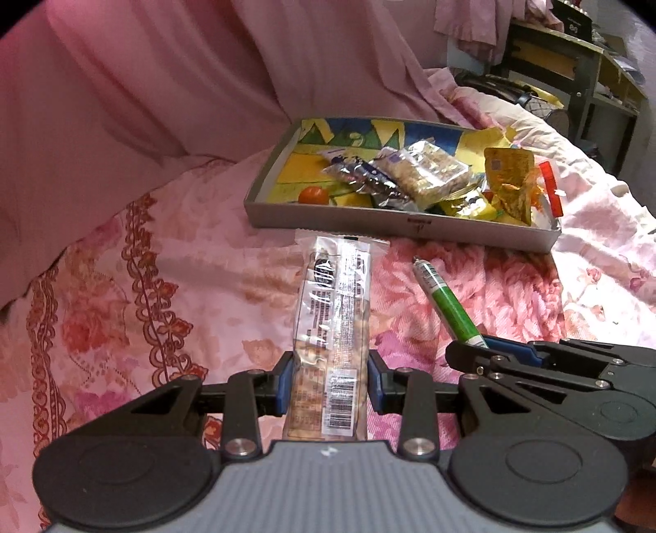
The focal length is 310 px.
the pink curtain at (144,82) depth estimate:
0.328m
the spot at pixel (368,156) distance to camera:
0.417m
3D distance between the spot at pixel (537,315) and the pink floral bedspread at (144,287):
0.400m
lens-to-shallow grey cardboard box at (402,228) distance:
0.298m
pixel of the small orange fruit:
(314,195)
